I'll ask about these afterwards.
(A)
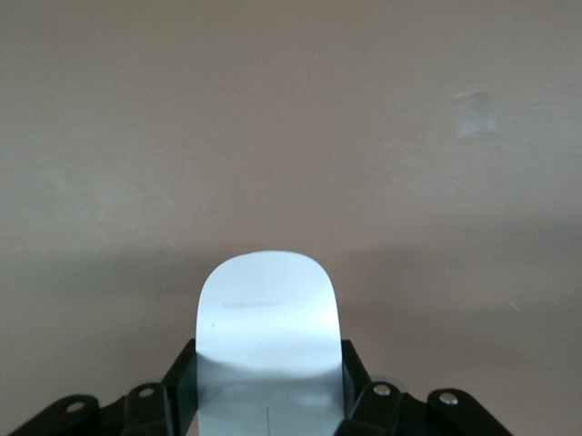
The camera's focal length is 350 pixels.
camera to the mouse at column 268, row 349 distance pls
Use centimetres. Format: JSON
{"value_cm": 13.6}
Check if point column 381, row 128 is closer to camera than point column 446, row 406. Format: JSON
{"value": false}
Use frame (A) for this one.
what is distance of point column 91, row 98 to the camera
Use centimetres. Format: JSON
{"value_cm": 24.8}
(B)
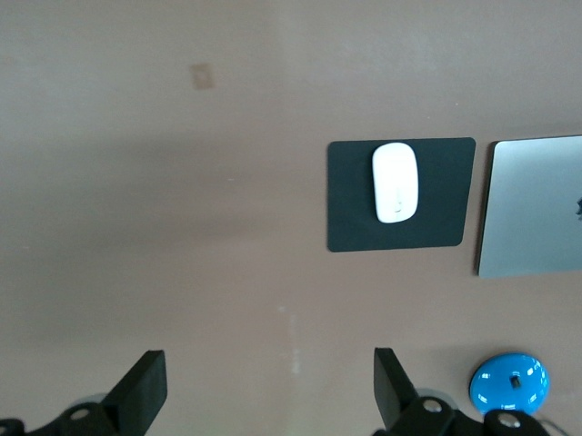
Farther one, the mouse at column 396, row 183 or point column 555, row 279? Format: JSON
{"value": "point column 555, row 279"}
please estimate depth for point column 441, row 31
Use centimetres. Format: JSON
{"value_cm": 43.4}
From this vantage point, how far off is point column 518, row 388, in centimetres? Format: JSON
{"value_cm": 59.1}
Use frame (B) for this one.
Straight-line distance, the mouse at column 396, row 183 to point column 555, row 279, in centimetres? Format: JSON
{"value_cm": 33.7}
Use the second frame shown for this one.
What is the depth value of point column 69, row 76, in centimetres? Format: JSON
{"value_cm": 42.5}
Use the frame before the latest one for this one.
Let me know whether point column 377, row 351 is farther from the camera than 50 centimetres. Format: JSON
{"value": false}
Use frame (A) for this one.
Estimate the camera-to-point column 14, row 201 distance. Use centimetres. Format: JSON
{"value_cm": 25.5}
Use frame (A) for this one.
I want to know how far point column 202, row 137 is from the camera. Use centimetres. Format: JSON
{"value_cm": 24.4}
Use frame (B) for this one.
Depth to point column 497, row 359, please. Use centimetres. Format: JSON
{"value_cm": 60.1}
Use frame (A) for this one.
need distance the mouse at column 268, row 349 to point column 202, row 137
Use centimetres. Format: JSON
{"value_cm": 16.2}
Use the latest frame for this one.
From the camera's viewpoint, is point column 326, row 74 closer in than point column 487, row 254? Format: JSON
{"value": true}
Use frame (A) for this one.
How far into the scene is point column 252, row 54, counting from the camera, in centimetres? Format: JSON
{"value_cm": 23.9}
